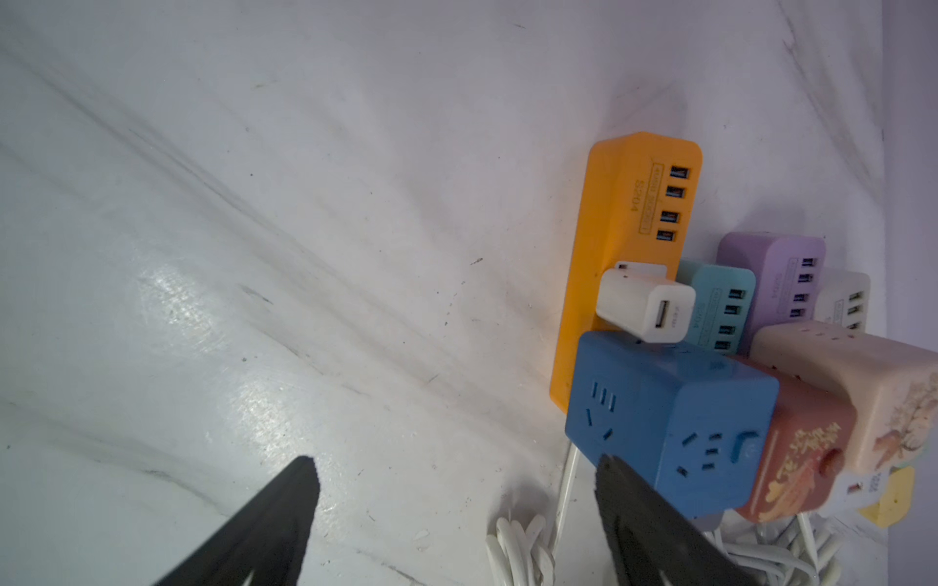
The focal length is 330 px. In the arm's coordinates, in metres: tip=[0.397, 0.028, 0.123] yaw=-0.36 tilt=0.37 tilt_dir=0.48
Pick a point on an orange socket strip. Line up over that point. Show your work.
Orange socket strip: pixel (608, 228)
Spot straight below the gripper: (420, 345)
Gap right in the picture: about 0.095 m
Gap up in the picture: about 0.063 m
Picture right, in the arm's axes = (cos(yaw), sin(yaw)) = (cos(-0.36), sin(-0.36)) = (0.936, -0.352)
Picture up, in the arm's axes = (-sin(yaw), cos(yaw)) = (0.352, 0.936)
Move = gap right * picture right + gap up * picture up = 0.095 * (0.936, -0.352) + 0.063 * (0.352, 0.936) = (0.111, 0.026) m
Goal = tip + move = (0.397, 0.028) + (0.111, 0.026) = (0.508, 0.054) m
Distance to move = sqrt(0.111^2 + 0.026^2) = 0.114 m
Lined up to begin with (within 0.02 m)? 0.114 >= 0.02, so no
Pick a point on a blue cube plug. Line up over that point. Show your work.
Blue cube plug: pixel (670, 420)
Spot straight below the gripper: (420, 345)
Gap right in the picture: about 0.083 m
Gap up in the picture: about -0.003 m
Picture right, in the arm's axes = (cos(yaw), sin(yaw)) = (cos(-0.36), sin(-0.36)) = (0.936, -0.352)
Picture up, in the arm's axes = (-sin(yaw), cos(yaw)) = (0.352, 0.936)
Move = gap right * picture right + gap up * picture up = 0.083 * (0.936, -0.352) + (-0.003) * (0.352, 0.936) = (0.077, -0.032) m
Goal = tip + move = (0.397, 0.028) + (0.077, -0.032) = (0.474, -0.004) m
Distance to move = sqrt(0.077^2 + (-0.032)^2) = 0.083 m
Lined up to begin with (within 0.02 m)? 0.083 >= 0.02, so no
